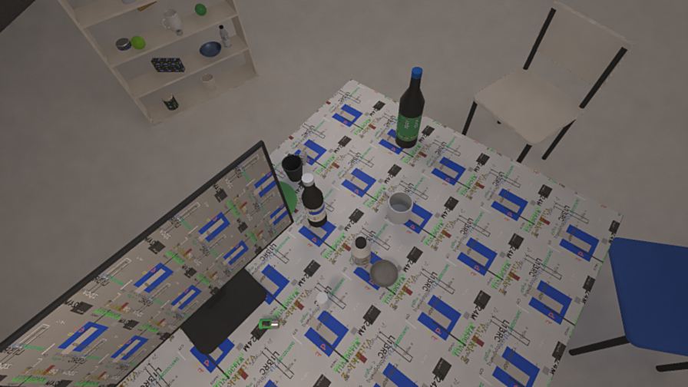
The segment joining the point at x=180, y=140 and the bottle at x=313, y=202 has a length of 192.6 cm.
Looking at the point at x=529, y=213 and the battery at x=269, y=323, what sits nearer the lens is the battery at x=269, y=323.
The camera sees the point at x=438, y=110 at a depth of 252.0 cm.
